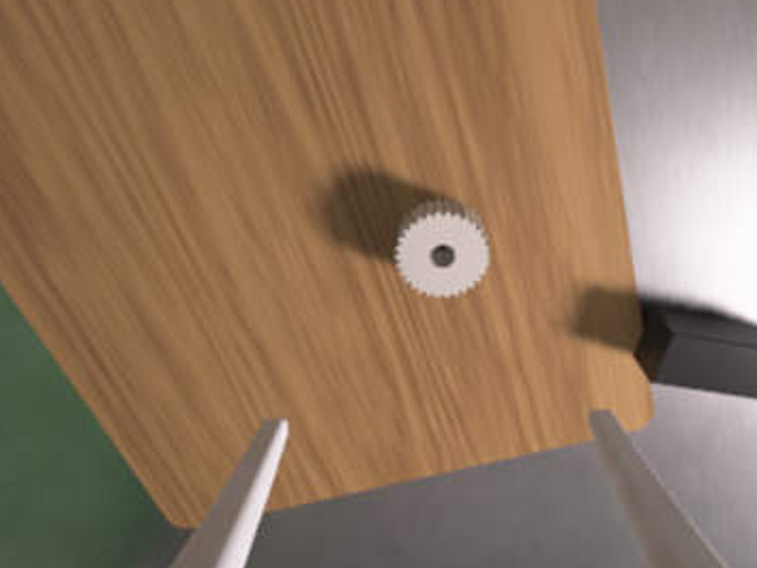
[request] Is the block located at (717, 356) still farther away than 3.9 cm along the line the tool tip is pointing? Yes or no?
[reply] Yes.
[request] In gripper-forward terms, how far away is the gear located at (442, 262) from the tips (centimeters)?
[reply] Around 8.8 cm.
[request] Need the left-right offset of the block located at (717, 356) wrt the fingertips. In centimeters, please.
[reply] Right 12.9 cm.
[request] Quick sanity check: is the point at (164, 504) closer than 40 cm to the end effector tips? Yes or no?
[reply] Yes.
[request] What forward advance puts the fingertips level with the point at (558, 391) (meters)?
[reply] Around 0.102 m.
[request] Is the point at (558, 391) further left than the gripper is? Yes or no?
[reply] No.
